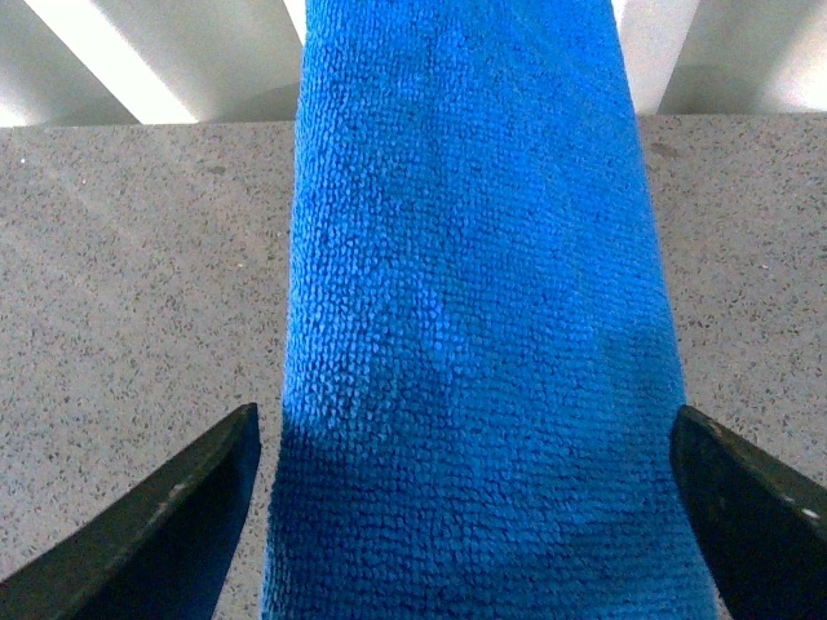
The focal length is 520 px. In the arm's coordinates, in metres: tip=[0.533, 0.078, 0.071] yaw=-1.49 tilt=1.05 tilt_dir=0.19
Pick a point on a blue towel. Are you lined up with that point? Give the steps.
Blue towel: at (483, 384)
Going straight down, the gripper lands at: (458, 426)
Offset right in the picture: about 0.005 m
Offset up in the picture: about 0.005 m
Picture right, in the arm's axes = (cos(yaw), sin(yaw)) = (cos(-1.49), sin(-1.49)) = (0.081, -0.997)
Picture up, in the arm's axes = (-sin(yaw), cos(yaw)) = (0.997, 0.081)
Move = offset right * picture right + offset up * picture up = 0.005 * (0.081, -0.997) + 0.005 * (0.997, 0.081) = (0.005, -0.005) m
New position = tip + move = (0.533, 0.078) + (0.005, -0.005) = (0.538, 0.073) m
Distance to move = sqrt(0.005^2 + (-0.005)^2) = 0.007 m
Lined up (within 0.02 m)? 0.007 < 0.02, so yes
